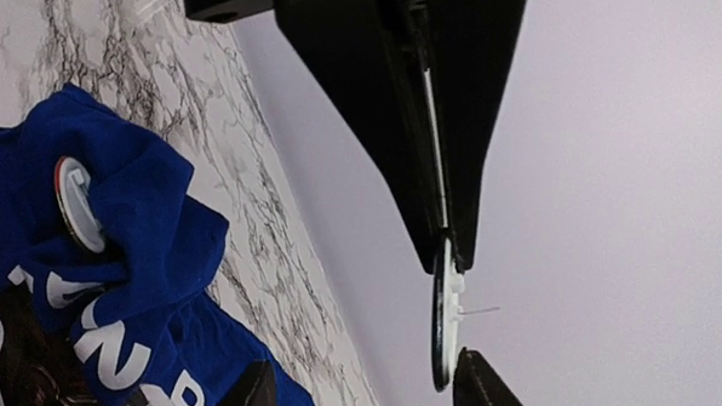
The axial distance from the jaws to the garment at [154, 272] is 1.6 inches.
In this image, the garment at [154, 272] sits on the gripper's left.
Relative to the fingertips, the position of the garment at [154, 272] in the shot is higher.
